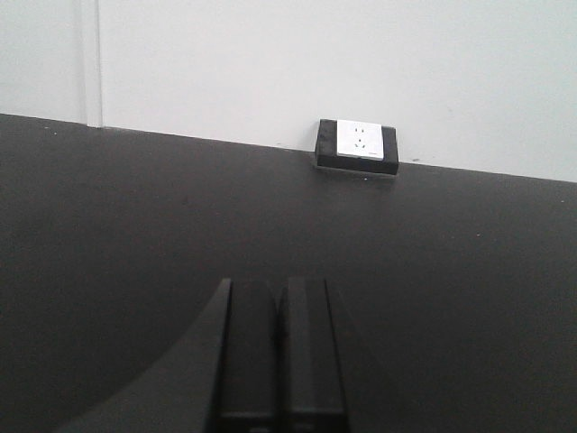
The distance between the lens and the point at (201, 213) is 0.567 meters.
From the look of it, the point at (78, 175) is 0.633 meters from the camera.
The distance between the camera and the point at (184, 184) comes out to 0.645 meters.
